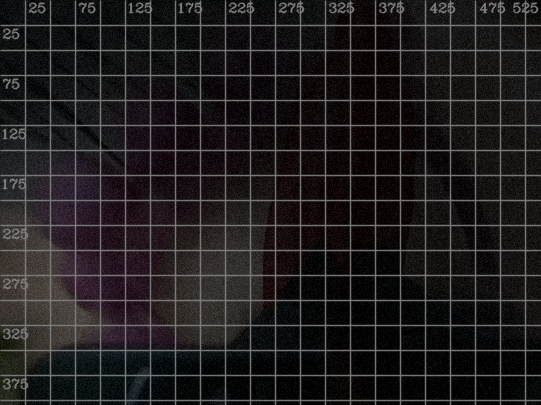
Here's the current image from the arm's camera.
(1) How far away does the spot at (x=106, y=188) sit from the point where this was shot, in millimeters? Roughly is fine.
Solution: 195 mm
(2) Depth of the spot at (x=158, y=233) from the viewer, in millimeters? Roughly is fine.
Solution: 212 mm
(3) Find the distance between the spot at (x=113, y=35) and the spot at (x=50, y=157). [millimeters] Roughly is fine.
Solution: 106 mm
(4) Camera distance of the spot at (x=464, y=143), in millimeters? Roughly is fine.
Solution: 271 mm
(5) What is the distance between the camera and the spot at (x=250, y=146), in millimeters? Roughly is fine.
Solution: 221 mm
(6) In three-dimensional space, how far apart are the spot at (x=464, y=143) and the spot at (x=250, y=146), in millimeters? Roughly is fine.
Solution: 160 mm
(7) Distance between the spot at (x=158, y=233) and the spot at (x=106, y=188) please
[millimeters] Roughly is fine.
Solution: 35 mm
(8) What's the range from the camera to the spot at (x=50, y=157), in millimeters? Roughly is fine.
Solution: 283 mm
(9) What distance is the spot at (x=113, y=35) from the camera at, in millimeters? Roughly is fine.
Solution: 308 mm
